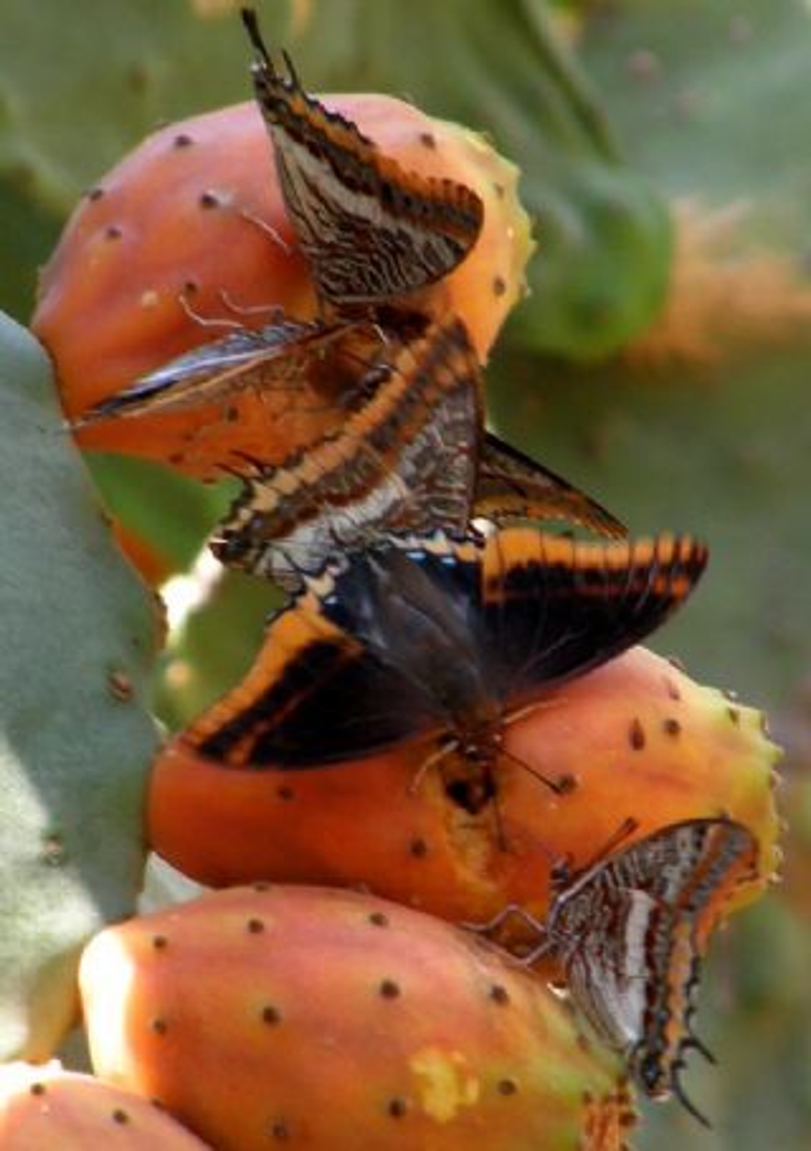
Query: Kindly provide the distance between the brown and orange butterfly near column 439, row 645 and the prickly pear fruit near column 495, row 848. No need to be exact. Don't use digits.
Result: one inch
Query: How far does the prickly pear fruit near column 495, row 848 lie from the point of view of this shot? No need to be exact. Don't use digits.
Result: twenty inches
Query: Camera distance of the brown and orange butterfly near column 439, row 645? No need to be exact. Don't use digits.
Result: twenty inches
